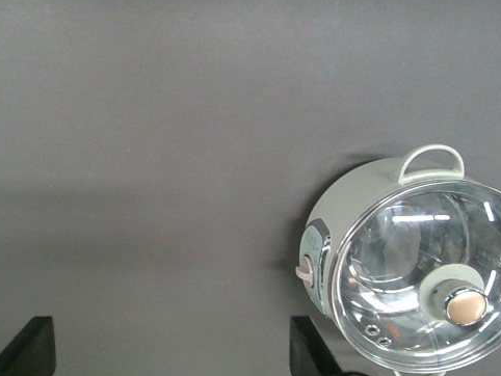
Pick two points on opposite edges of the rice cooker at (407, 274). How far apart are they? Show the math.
Physical size: about 23.7 cm
Endpoints: (345, 337), (493, 189)
Apparent size = sqrt((493 - 345)^2 + (337 - 189)^2) = 209 px
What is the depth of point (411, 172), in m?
0.462
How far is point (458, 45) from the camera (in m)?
0.516
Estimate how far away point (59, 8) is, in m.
0.510
